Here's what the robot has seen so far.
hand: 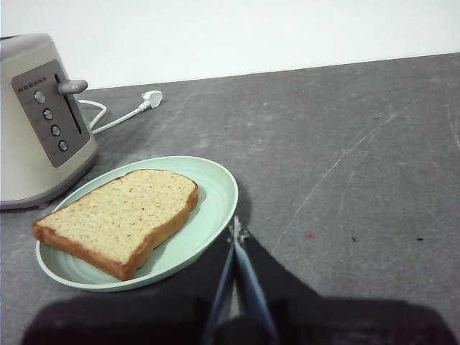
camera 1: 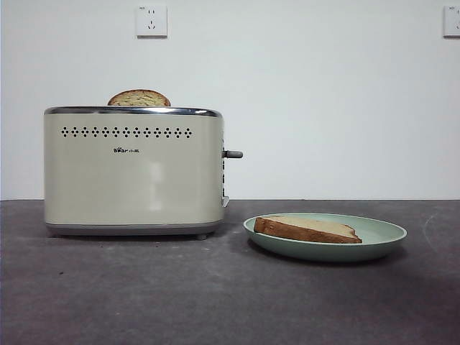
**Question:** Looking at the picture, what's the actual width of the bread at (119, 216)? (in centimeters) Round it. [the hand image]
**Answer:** 13cm

